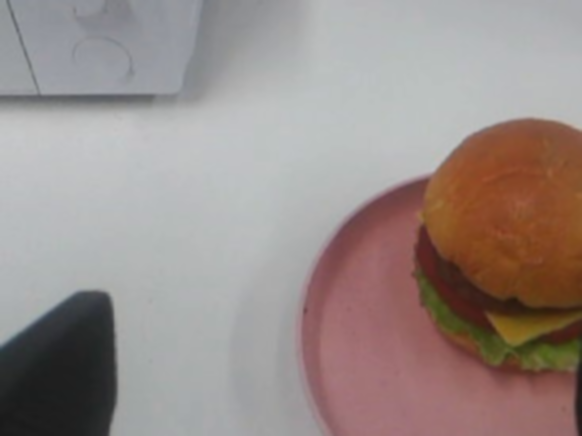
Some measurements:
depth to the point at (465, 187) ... 36.1 centimeters
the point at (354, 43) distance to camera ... 57.2 centimeters
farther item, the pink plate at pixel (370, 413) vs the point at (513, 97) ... the point at (513, 97)
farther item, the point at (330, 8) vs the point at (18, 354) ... the point at (330, 8)
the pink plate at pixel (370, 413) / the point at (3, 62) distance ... 30.6 centimeters
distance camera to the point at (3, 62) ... 49.9 centimeters
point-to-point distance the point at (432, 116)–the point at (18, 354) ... 44.6 centimeters
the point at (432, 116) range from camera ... 51.8 centimeters
